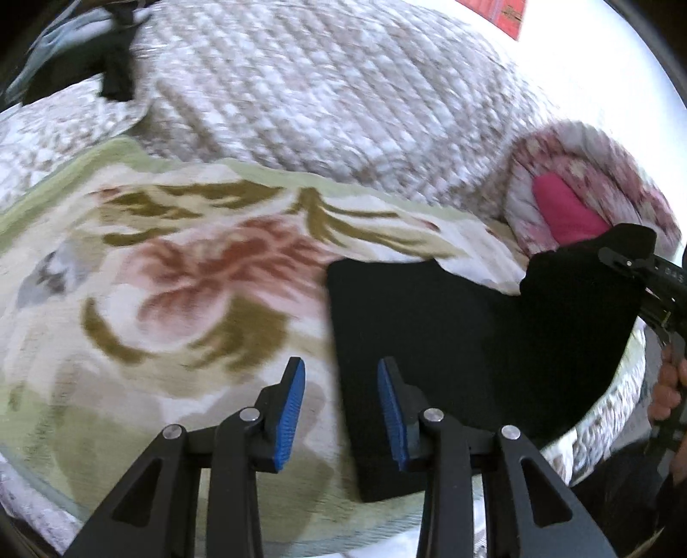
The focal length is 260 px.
Straight-line distance, the floral blanket near (185, 275) to the spot at (179, 307)?
Options: 5 centimeters | 8 centimeters
Answer:
5 centimeters
Farther one, the quilted beige bedspread near (322, 95) or the spot at (179, 307)?
Options: the spot at (179, 307) | the quilted beige bedspread near (322, 95)
Answer:
the quilted beige bedspread near (322, 95)
What is the range offset of the spot at (386, 107) behind the spot at (171, 115)?
Options: 9 centimeters | 5 centimeters | 15 centimeters
Answer:
9 centimeters
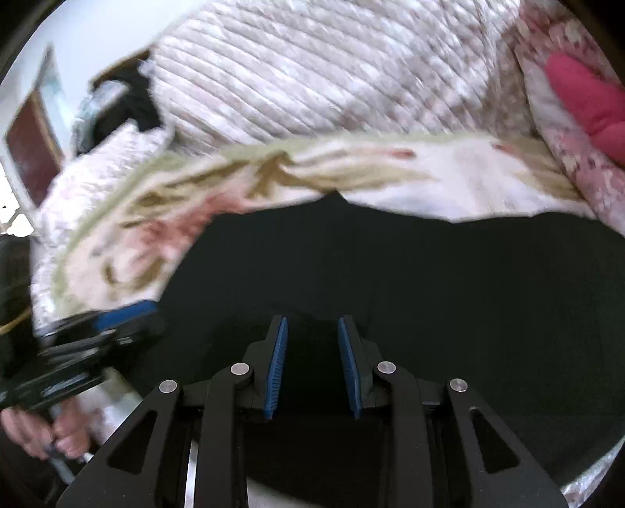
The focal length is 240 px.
Straight-line distance, the spot at (275, 382) to the pants near (430, 274)?
Options: 19 centimeters | 11 centimeters
Answer:
11 centimeters
Farther one, the pants near (430, 274) or the spot at (490, 177)?
Options: the spot at (490, 177) | the pants near (430, 274)
Answer:
the spot at (490, 177)
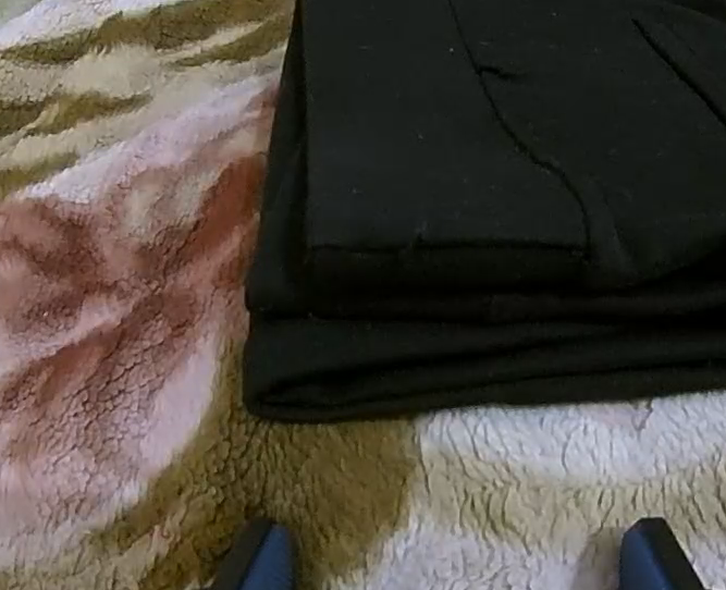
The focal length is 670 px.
Straight-line distance, the spot at (415, 218) to the spot at (74, 507)?
Options: 10 centimeters | 4 centimeters | 6 centimeters | 15 centimeters
Answer:
10 centimeters
Farther one, the fleecy flowered blanket near (24, 316) or the spot at (579, 525)?
Options: the spot at (579, 525) | the fleecy flowered blanket near (24, 316)
Answer:
the fleecy flowered blanket near (24, 316)
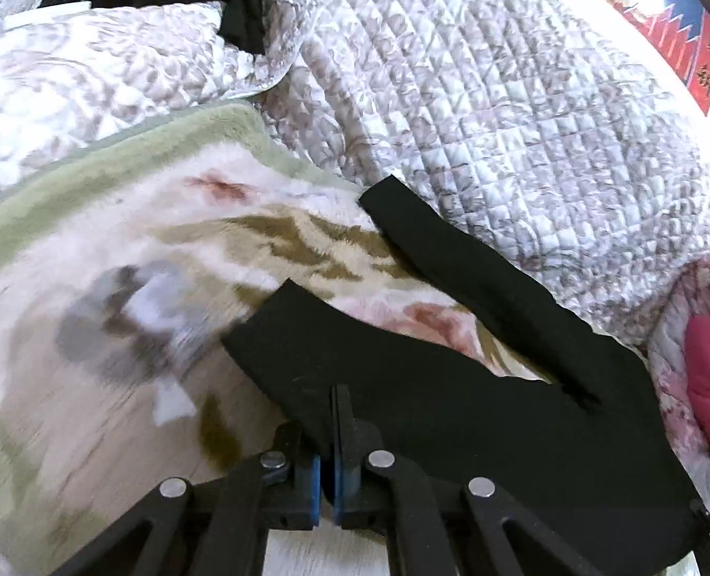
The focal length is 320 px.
Straight-line distance, the spot at (153, 411) to the fluffy patterned blanket near (65, 316)?
Options: 8 centimeters | 5 centimeters
Answer:
8 centimeters
Farther one, the fluffy patterned blanket near (65, 316) or the spot at (363, 463)?
Options: the spot at (363, 463) | the fluffy patterned blanket near (65, 316)
Answer:
the fluffy patterned blanket near (65, 316)
